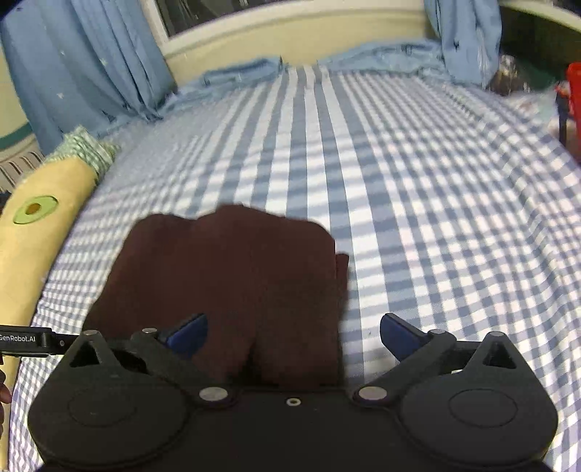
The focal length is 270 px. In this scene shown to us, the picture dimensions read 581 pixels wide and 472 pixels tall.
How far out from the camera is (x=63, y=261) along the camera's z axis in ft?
1.511

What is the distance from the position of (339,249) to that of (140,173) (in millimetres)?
573

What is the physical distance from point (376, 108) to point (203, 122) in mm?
497

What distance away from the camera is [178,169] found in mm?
560

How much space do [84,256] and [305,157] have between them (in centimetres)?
49.8

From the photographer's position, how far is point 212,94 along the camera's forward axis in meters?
0.872

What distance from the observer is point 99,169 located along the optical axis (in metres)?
0.661

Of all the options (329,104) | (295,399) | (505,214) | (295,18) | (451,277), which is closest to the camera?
(295,399)

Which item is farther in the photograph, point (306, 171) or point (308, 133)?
point (308, 133)

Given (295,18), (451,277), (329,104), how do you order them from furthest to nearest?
(295,18)
(329,104)
(451,277)

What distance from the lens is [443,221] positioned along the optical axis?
1.037 feet

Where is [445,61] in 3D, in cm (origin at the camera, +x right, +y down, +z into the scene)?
(51.8, -65.1, 65.0)

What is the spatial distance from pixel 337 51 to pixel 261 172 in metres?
0.835

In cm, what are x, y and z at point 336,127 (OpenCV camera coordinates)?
(9.0, -26.3, 52.8)

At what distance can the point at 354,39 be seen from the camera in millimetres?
836

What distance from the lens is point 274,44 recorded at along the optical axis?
0.865 meters

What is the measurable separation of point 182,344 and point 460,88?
918 mm

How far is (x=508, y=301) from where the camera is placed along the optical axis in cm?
22.6

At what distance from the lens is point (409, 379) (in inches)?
2.38

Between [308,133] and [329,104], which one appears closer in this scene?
[308,133]

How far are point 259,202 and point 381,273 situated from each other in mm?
221

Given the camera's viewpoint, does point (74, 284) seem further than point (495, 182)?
Yes

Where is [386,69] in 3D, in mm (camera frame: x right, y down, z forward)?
(321, -633, 747)
